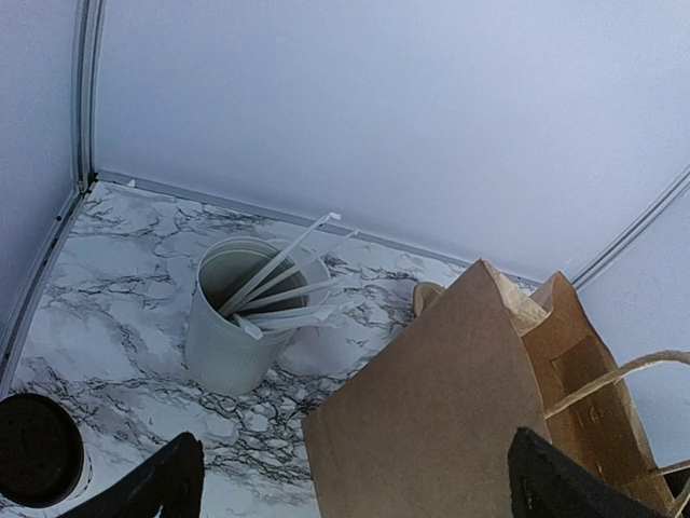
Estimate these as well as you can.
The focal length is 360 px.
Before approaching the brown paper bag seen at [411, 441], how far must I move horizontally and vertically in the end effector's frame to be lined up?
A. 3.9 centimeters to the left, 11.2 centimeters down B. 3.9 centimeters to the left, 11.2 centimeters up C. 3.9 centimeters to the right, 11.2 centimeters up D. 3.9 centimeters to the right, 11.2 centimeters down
D
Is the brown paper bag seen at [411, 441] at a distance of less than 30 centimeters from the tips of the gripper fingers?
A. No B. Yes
B
